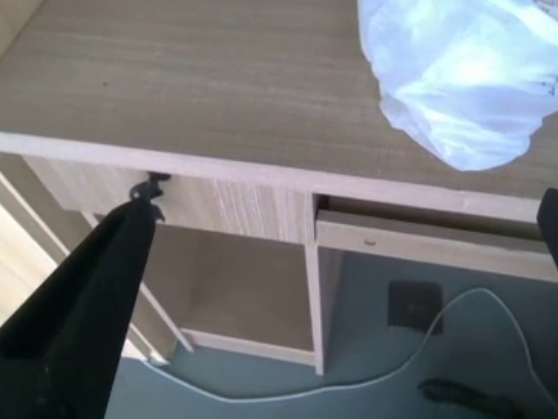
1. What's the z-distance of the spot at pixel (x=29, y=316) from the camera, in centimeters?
Estimated at 8.9 cm.
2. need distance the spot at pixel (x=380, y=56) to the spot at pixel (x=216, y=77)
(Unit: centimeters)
15.5 cm or so.
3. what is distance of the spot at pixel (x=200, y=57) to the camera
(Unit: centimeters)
The spot at pixel (x=200, y=57) sits about 47.6 cm away.
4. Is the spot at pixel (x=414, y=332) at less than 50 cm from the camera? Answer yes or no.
no
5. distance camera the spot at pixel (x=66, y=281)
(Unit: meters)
Maybe 0.097 m.
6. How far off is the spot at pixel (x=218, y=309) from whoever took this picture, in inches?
Close to 37.9 in.
